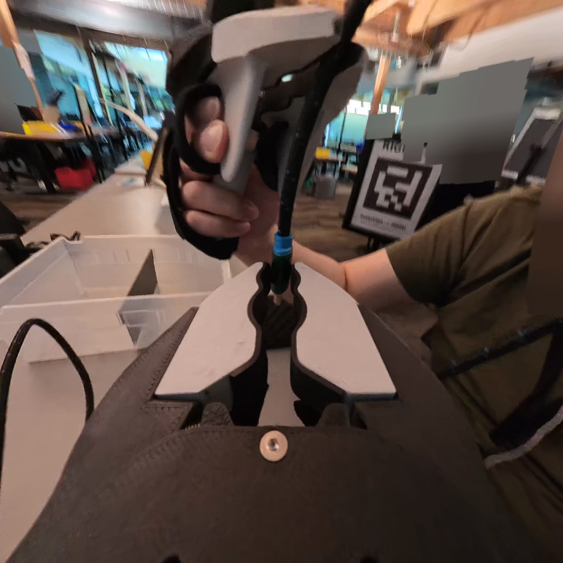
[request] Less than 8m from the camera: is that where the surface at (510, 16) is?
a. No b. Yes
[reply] b
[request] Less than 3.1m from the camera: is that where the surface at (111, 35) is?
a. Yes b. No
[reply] b
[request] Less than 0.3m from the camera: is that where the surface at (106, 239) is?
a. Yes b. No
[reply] b
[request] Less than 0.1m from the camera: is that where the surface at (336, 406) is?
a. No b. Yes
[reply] b
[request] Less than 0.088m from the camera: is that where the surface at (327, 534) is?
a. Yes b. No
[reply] a
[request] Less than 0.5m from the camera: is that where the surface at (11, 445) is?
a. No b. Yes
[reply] b
